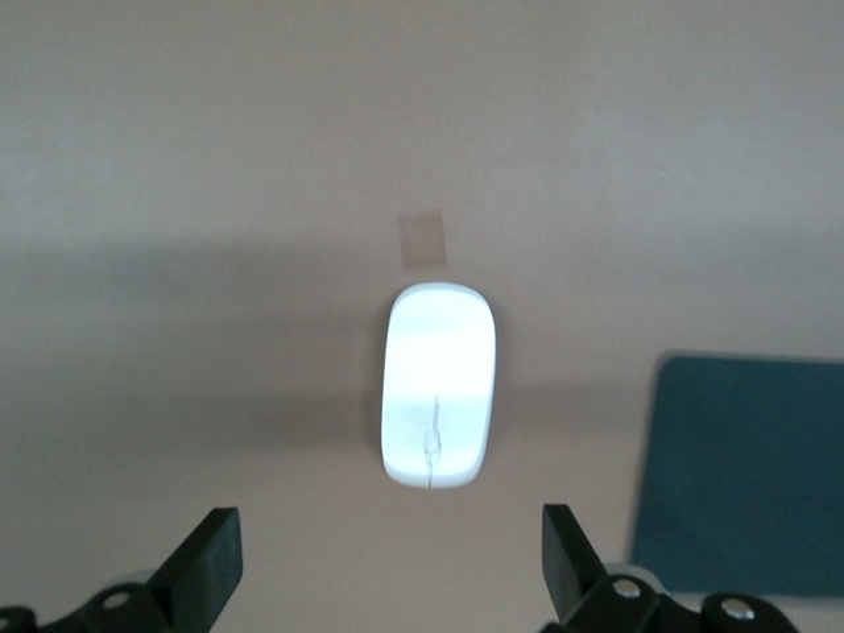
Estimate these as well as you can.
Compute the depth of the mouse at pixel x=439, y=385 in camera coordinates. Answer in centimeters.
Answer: 28.2 centimetres
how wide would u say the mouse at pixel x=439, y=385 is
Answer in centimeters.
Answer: 6.1 centimetres
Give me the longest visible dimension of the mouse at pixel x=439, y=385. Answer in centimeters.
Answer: 11.7 centimetres
